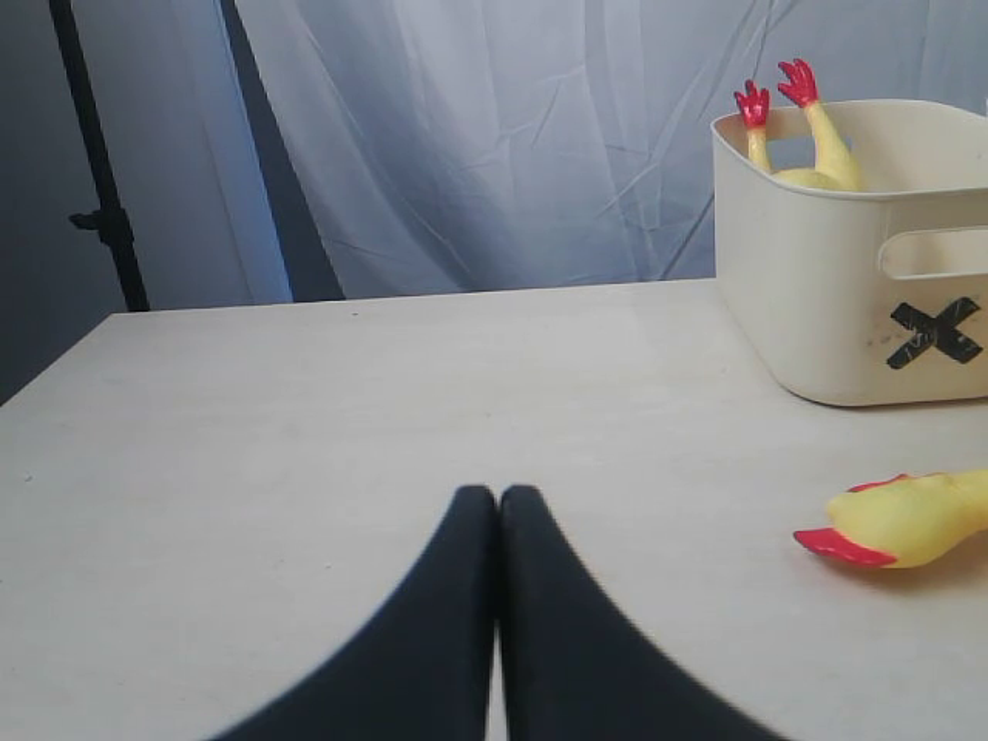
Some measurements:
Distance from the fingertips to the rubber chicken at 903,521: 31.0 cm.
